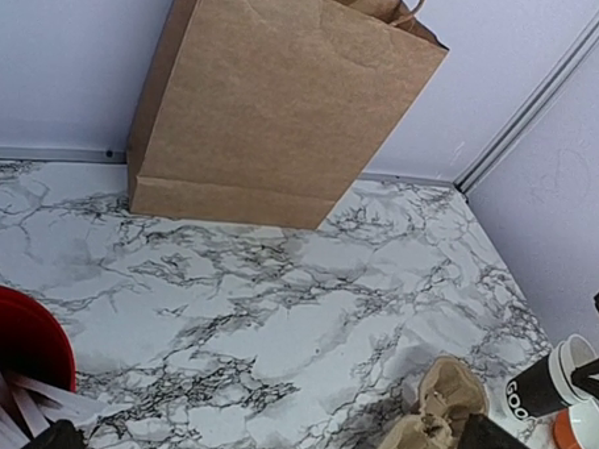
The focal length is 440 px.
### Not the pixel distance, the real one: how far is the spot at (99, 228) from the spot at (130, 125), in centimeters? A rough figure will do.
15

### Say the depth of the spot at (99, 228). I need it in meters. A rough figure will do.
0.46

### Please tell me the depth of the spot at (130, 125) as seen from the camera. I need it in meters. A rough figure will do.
0.54

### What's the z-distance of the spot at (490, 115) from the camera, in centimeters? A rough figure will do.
82

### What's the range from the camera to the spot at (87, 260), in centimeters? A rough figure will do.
43

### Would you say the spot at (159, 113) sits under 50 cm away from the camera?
yes

